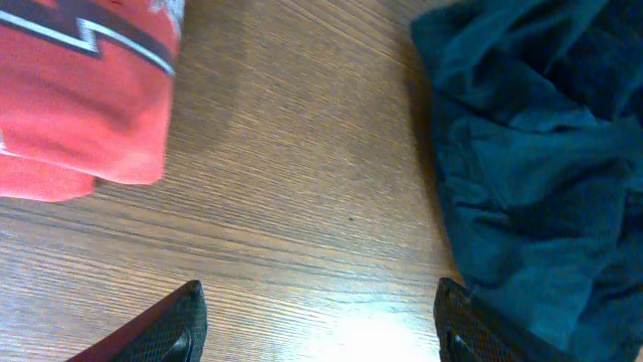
Relative to the jaws and in their own frame, the fabric at column 534, row 60 is 0.130 m to the right, 0.052 m up and 0.138 m forward.
